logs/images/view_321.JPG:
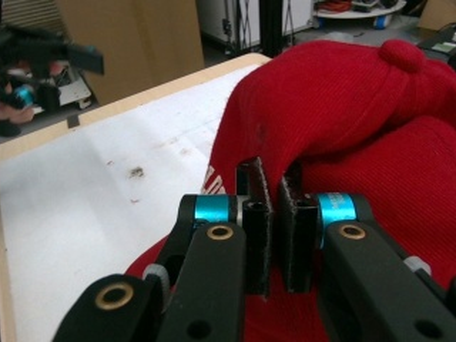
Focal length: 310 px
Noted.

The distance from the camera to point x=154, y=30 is 185.4 centimeters.
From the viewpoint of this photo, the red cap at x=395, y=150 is 9.1 centimeters away.
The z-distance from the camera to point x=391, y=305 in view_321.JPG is 4.9 centimeters.
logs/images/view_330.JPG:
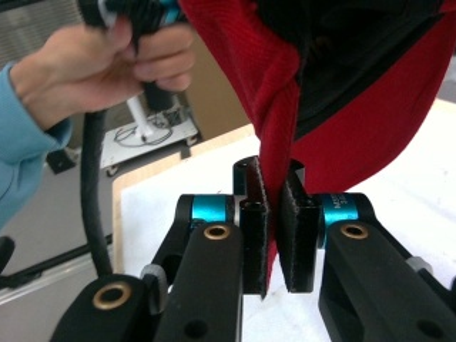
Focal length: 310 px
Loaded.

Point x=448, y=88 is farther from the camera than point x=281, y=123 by 182.3 centimeters.
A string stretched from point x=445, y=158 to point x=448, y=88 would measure 195.6 centimeters.
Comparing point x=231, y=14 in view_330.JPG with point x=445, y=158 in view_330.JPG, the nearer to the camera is point x=231, y=14 in view_330.JPG.
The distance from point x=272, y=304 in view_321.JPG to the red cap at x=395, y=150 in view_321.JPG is 6.0 centimeters.
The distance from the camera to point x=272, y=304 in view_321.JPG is 9.6 centimeters.
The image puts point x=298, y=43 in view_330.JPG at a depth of 7.5 centimeters.
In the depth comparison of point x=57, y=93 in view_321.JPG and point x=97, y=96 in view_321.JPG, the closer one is point x=57, y=93 in view_321.JPG.
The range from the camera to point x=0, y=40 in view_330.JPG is 191.5 centimeters.
